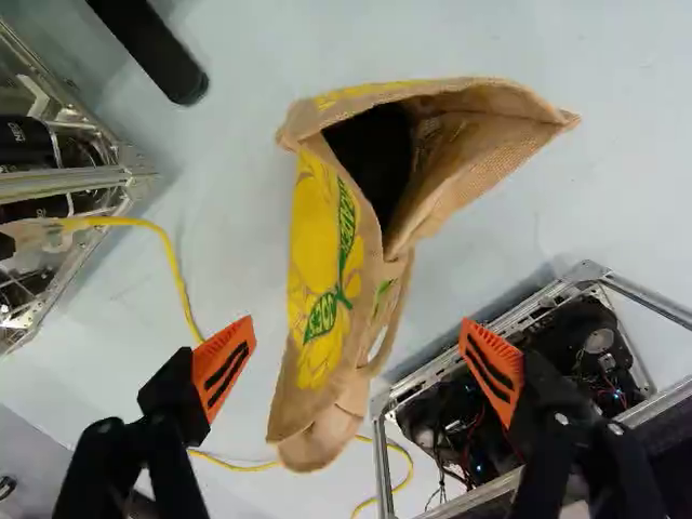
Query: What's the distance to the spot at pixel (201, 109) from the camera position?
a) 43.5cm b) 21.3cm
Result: a
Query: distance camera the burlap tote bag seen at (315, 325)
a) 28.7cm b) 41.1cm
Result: b
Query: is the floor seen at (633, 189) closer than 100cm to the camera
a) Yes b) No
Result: a
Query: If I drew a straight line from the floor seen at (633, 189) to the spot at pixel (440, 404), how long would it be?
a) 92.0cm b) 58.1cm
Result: b
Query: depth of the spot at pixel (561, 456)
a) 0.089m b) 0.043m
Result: a
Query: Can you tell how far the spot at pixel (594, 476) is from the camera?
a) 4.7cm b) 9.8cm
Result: b
